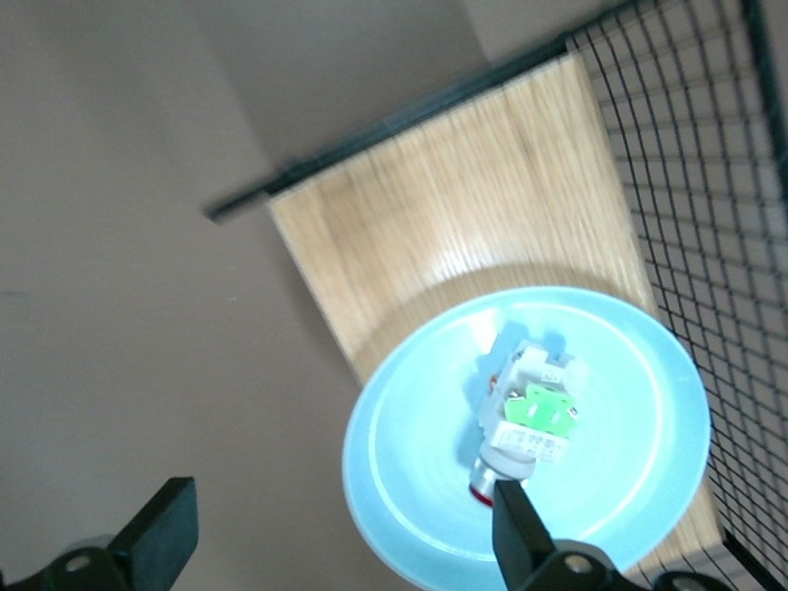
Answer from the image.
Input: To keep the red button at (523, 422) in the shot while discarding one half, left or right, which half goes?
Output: left
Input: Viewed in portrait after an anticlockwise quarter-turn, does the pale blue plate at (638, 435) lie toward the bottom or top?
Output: top
